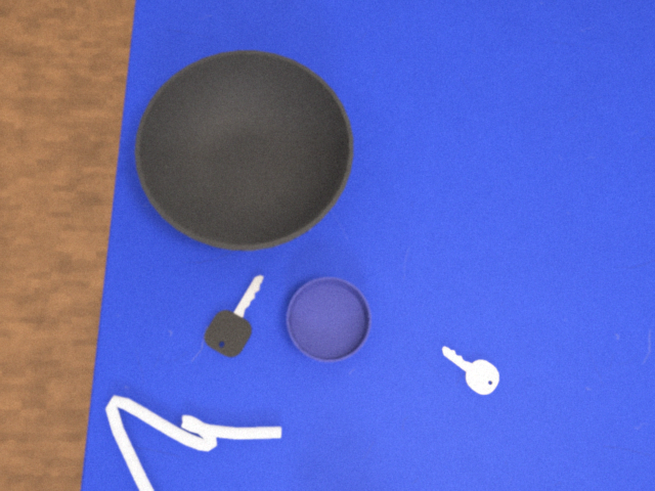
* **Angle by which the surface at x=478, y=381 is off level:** 0°
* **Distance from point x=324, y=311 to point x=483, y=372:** 11.6 centimetres
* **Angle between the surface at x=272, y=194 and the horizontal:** 1°
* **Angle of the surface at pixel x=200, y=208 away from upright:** 53°
